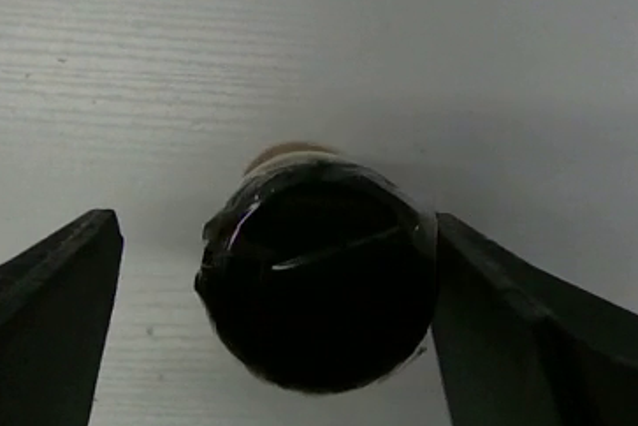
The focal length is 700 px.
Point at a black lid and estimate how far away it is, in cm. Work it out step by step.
Position in the image: (317, 277)
Opposite edges: (226, 204), (414, 349)
Apparent size = √((414 − 226)² + (349 − 204)²) = 237 px
True size ≈ 4.0 cm
Depth = focal length × true size / apparent size = 700 × 4.0 / 237 = 11.8 cm
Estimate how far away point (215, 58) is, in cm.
21.9
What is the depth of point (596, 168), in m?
0.219
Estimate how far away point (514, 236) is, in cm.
21.9
